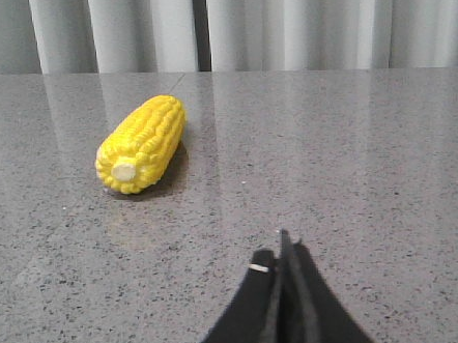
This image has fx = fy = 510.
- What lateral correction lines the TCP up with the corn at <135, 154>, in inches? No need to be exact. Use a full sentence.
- Lining my fingers up with the corn at <135, 154> takes a sideways move of 4 in left.
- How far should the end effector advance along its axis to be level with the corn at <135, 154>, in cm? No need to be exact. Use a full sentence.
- The approach depth from the fingertips to the corn at <135, 154> is about 24 cm.
